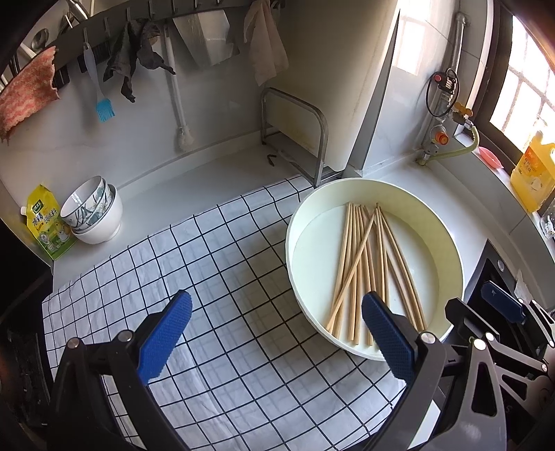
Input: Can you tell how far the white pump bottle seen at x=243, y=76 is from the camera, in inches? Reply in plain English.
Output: I don't see a white pump bottle.
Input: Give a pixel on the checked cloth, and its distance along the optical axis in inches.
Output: x=194, y=264, 13 in
